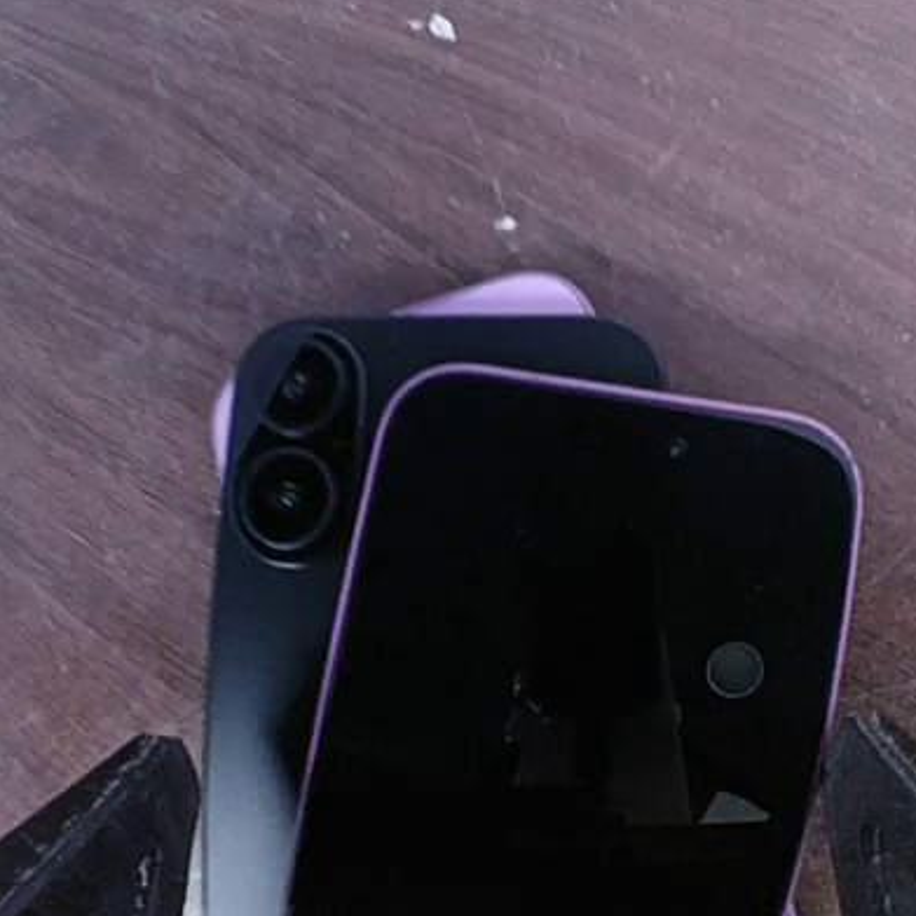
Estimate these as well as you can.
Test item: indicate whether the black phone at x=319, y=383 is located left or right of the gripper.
left
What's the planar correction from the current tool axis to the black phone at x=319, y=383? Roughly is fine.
left: 3 centimeters, up: 3 centimeters
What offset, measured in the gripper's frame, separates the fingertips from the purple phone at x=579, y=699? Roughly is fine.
right: 1 centimeter, up: 0 centimeters, forward: 1 centimeter
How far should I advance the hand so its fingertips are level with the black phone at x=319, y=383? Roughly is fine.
5 centimeters
